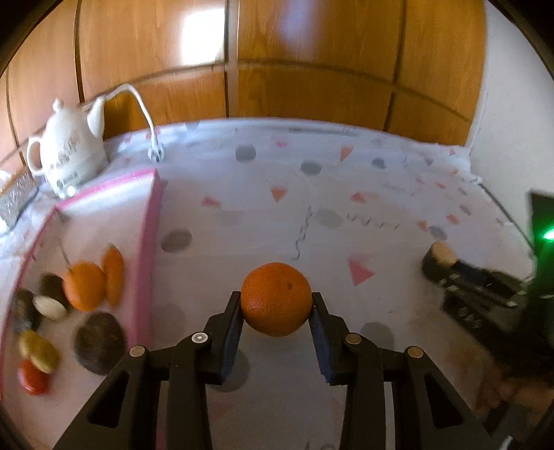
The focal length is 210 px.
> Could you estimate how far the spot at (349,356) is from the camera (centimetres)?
about 6.8 centimetres
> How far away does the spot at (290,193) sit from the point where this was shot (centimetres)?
about 24.8 centimetres
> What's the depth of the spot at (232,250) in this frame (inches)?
about 6.9 inches
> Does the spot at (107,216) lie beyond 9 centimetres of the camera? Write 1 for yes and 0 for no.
1
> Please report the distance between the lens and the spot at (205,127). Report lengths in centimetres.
about 36.4 centimetres
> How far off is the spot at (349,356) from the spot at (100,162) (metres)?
about 0.478 metres
